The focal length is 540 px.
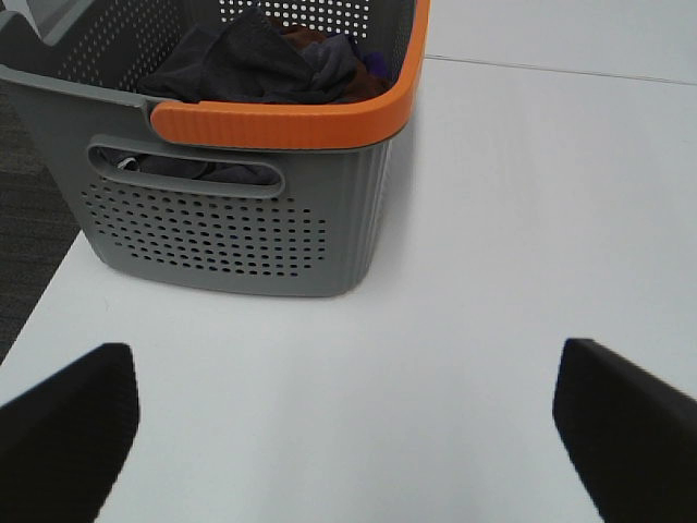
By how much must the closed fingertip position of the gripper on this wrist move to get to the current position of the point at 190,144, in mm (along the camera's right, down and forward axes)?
(-87, -83, 177)

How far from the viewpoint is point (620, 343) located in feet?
1.39

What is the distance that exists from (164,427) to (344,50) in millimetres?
345

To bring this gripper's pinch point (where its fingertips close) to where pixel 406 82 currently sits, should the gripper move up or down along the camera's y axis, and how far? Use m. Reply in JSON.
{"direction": "up", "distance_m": 0.120}

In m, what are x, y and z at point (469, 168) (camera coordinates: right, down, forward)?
(0.128, -0.072, 0.559)

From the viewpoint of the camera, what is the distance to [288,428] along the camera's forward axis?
1.198 feet

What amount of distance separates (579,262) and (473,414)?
0.19 meters

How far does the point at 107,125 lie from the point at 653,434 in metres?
0.30

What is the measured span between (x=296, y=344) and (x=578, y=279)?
0.817 ft

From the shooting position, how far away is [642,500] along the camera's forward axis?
92 millimetres

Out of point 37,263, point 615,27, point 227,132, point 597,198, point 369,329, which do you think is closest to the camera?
point 227,132

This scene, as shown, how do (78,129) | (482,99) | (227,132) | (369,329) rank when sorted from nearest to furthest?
(227,132)
(78,129)
(369,329)
(482,99)

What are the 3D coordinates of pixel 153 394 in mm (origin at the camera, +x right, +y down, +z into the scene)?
(-135, 110, 377)

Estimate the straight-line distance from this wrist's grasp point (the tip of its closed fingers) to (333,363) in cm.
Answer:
28.6

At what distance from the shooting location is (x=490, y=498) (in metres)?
0.34

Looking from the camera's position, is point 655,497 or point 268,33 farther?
point 268,33

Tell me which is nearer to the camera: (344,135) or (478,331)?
(344,135)

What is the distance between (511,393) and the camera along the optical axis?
0.39 m

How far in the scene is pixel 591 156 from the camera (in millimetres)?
582

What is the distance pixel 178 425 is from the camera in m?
0.36

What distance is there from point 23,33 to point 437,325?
1.165 ft

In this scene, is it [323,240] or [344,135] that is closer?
[344,135]

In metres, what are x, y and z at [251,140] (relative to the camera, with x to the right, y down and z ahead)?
(-0.052, -0.053, 0.293)

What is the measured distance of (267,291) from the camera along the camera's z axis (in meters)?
0.43

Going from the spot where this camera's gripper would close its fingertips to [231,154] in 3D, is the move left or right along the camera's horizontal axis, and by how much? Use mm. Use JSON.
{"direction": "left", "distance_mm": 66}

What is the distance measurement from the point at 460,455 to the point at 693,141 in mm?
475

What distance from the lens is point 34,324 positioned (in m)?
0.41
